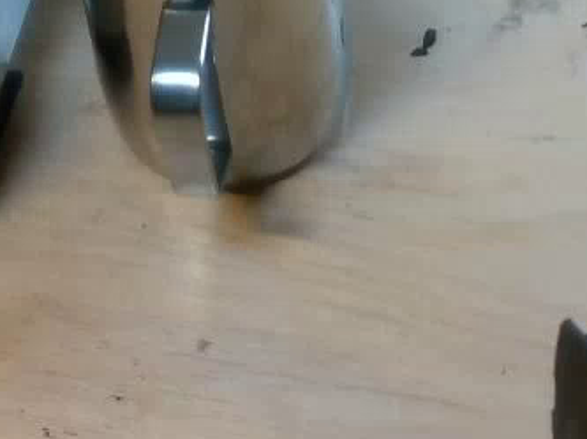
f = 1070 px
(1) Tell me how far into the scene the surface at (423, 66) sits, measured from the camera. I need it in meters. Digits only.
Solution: 0.360
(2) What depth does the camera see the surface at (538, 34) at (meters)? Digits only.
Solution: 0.366
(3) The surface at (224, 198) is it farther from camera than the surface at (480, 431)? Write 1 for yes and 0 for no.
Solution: 1
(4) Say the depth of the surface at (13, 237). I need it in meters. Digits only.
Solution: 0.327
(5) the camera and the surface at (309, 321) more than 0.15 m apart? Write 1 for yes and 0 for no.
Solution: 1
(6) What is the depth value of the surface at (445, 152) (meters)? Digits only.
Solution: 0.340
